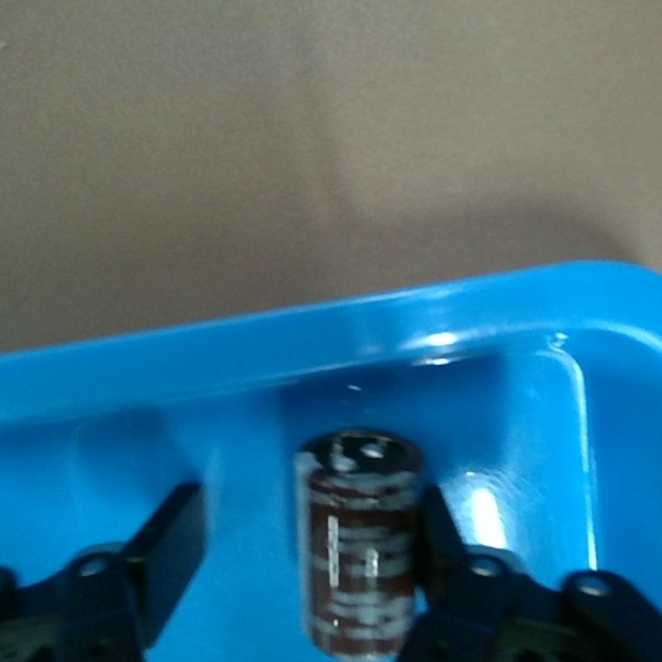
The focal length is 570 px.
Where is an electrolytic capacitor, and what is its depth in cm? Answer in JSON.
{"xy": [362, 553], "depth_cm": 12.1}
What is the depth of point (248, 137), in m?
0.134
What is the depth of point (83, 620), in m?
0.091
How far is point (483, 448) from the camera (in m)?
0.146
